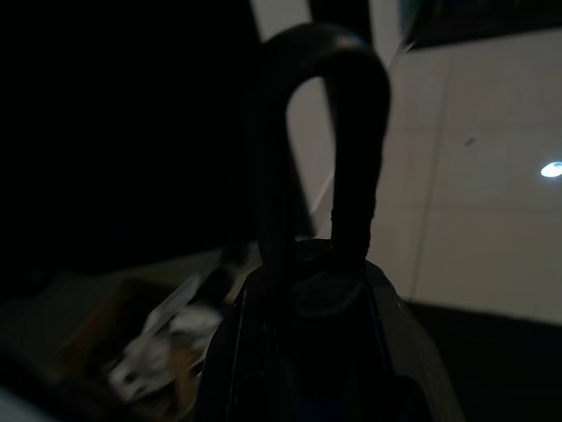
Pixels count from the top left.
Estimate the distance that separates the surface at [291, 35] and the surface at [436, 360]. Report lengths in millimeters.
The surface at [291, 35] and the surface at [436, 360] are 63mm apart.
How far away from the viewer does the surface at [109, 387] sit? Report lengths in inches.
Seen from the camera, the surface at [109, 387] lies at a depth of 31.5in.
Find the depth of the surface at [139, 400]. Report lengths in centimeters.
The range from the camera to the surface at [139, 400] is 75.0cm.
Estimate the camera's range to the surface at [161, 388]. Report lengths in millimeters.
The surface at [161, 388] lies at roughly 760mm from the camera.
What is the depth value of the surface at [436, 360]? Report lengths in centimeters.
The surface at [436, 360] appears at a camera distance of 6.7cm.
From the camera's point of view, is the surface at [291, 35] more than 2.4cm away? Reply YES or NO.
YES
